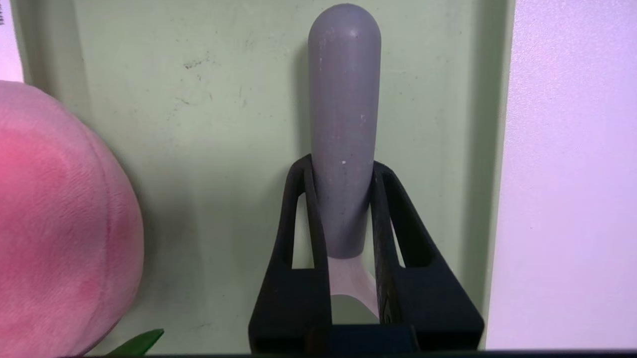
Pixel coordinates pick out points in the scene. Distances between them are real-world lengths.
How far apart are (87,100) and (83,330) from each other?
0.086 meters

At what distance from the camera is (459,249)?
139 mm

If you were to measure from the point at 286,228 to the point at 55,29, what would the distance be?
0.369 ft

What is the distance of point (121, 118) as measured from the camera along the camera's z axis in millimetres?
125

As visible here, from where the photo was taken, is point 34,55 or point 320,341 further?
point 34,55

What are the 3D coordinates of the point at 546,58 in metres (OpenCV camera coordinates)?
(0.088, -0.047, 0.124)

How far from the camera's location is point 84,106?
0.406 feet

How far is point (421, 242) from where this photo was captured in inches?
4.11

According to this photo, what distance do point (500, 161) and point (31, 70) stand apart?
7.29 inches

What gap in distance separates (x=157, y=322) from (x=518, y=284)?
16.5 cm

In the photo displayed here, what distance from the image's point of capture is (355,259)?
15.7 centimetres

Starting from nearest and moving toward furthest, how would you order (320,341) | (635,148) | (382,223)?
(320,341), (382,223), (635,148)

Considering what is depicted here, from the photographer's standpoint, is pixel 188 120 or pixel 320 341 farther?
pixel 188 120

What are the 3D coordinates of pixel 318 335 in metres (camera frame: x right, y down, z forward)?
(0.000, 0.035, 0.072)

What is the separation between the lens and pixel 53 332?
7.5 centimetres

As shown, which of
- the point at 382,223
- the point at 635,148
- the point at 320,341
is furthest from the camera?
the point at 635,148

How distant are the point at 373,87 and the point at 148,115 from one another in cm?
8.7

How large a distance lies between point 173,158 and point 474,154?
0.121m

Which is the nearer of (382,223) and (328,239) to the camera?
(382,223)

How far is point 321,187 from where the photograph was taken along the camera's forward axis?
0.134m

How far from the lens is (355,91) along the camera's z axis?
11.6 centimetres

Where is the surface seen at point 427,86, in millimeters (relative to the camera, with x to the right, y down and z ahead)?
(42, -36, 124)

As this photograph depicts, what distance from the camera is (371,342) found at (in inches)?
2.76
